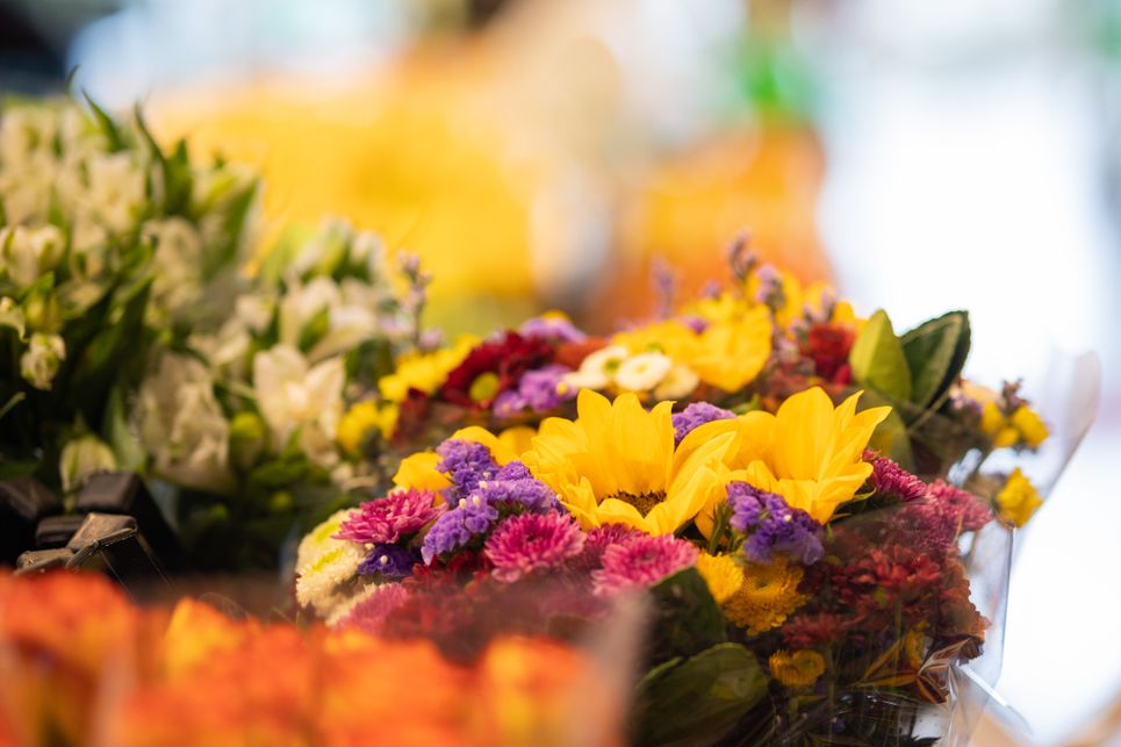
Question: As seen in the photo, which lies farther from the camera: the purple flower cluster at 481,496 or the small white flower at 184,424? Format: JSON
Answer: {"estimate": "small white flower"}

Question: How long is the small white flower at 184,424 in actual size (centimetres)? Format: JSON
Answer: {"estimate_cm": 7.2}

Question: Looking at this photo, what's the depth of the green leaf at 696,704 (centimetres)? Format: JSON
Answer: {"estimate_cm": 76.9}

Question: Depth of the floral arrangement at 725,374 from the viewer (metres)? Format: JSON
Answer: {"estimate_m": 0.919}

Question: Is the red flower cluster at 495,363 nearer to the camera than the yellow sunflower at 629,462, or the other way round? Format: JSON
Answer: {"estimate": "yellow sunflower"}

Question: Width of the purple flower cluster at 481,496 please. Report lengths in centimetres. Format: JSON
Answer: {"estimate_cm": 5.1}

